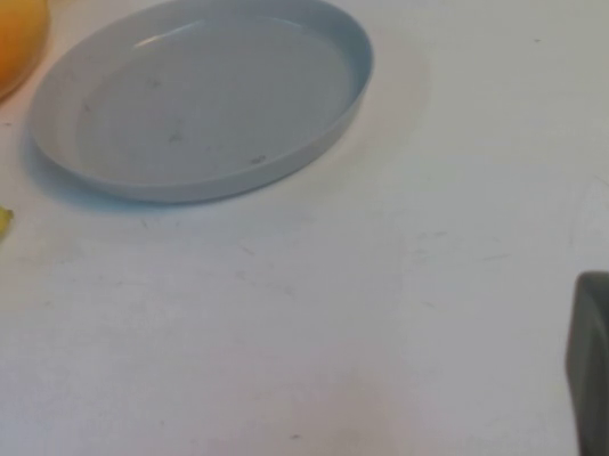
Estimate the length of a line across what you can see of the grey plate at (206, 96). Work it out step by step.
Physical size: about 18.3 cm
Edge pixels: (31, 135), (372, 59)
Apparent size = sqrt((372 - 31)^2 + (135 - 59)^2) = 349 px
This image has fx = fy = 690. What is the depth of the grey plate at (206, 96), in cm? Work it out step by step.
Depth = focal length * physical size / apparent size = 690 * 18.3 / 349 = 36.2 cm
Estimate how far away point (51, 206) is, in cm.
34.0
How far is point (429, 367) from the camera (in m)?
0.255
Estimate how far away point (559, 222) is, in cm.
30.2
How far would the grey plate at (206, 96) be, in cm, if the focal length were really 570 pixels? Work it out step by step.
Depth = focal length * physical size / apparent size = 570 * 18.3 / 349 = 29.9 cm
